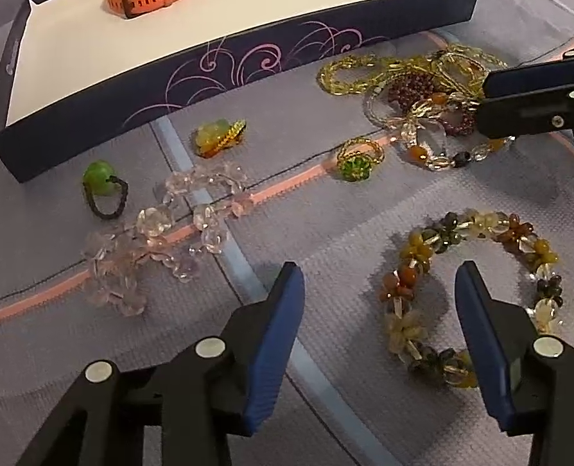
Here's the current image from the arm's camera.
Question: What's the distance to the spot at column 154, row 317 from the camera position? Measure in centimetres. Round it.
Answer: 13 centimetres

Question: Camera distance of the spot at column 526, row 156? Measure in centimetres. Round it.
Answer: 16 centimetres

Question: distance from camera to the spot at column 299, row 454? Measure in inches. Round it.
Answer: 4 inches

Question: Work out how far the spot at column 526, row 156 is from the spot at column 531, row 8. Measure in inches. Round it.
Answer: 7 inches

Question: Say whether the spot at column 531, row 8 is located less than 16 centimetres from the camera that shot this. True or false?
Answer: False

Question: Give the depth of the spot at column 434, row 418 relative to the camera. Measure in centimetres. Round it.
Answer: 11 centimetres

